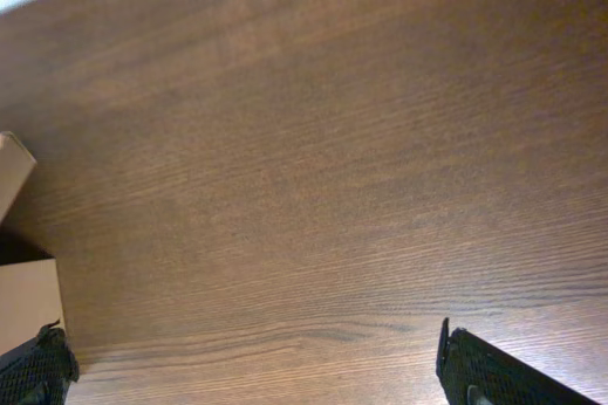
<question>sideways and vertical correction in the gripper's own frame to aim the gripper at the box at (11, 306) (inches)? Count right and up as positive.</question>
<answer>(-8.8, -5.8)</answer>
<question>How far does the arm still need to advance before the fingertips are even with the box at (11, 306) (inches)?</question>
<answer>7.8</answer>
